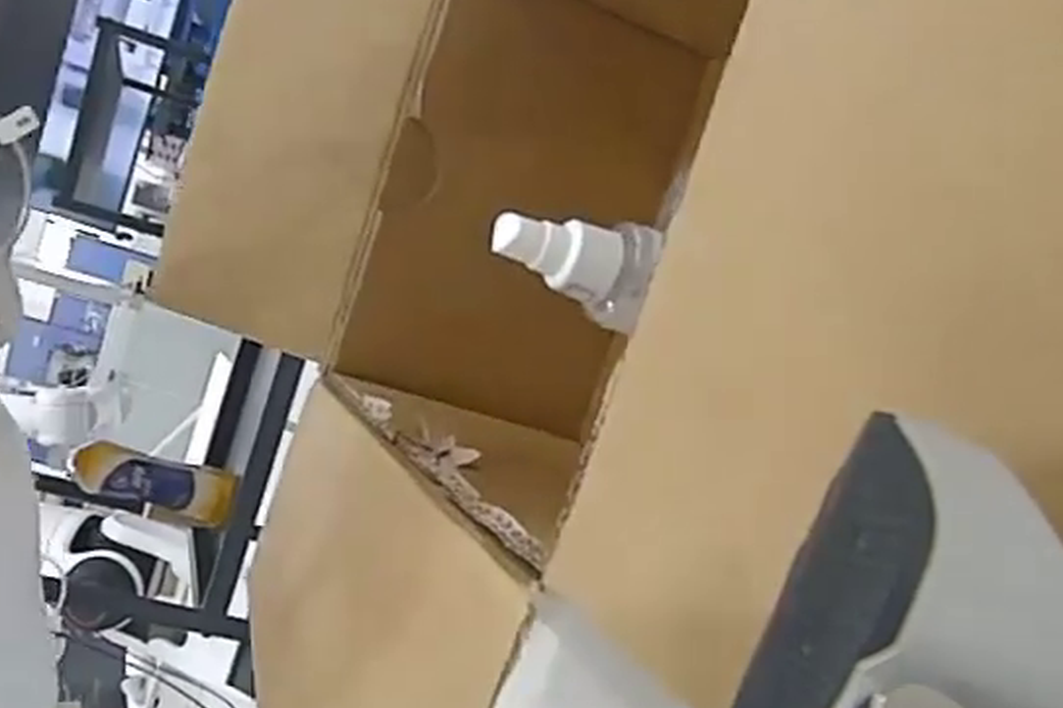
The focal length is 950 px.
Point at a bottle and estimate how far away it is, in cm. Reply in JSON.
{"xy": [181, 493], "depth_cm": 100.0}
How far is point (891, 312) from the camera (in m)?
0.152
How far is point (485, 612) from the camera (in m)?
0.233
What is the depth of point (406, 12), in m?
0.482
